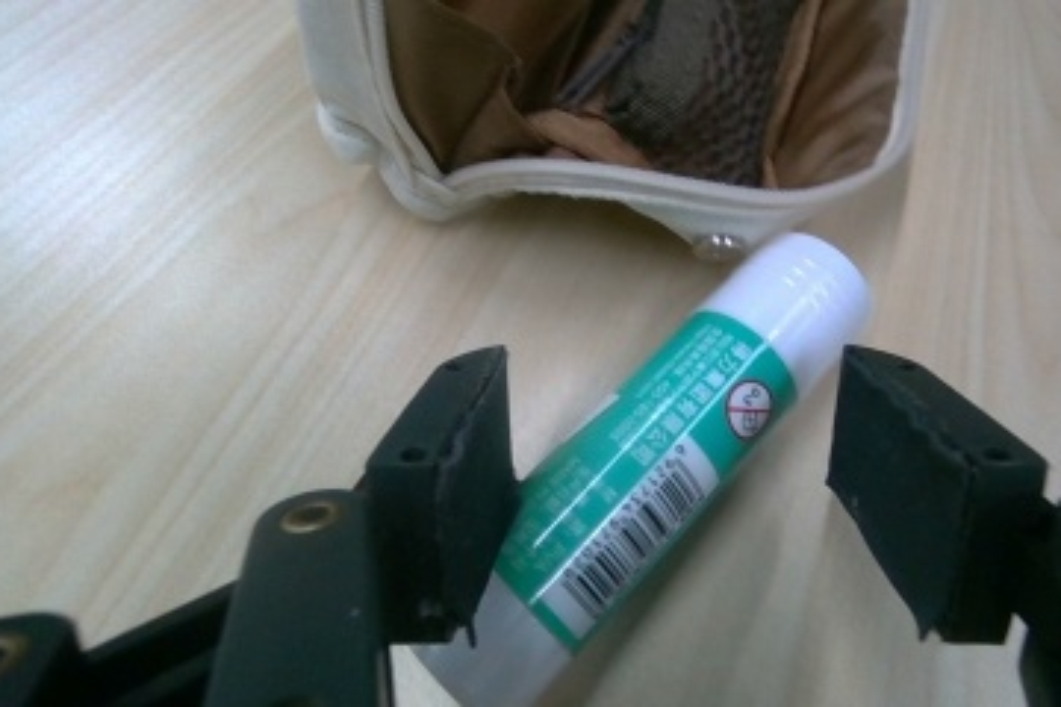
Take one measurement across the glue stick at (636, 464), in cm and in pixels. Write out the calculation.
True size ≈ 2.1 cm
Opposite edges: (590, 422), (694, 518)
Size in the image = √((694 − 590)² + (518 − 422)²) = 142 px
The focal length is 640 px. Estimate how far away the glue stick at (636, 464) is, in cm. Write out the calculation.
Depth = focal length × true size / size in the image = 640 × 2.1 / 142 = 9.5 cm
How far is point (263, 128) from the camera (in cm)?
17.4
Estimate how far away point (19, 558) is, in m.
0.119
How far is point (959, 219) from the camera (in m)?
0.159
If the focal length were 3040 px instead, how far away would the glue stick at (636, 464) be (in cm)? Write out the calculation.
Depth = focal length × true size / size in the image = 3040 × 2.1 / 142 = 45.0 cm
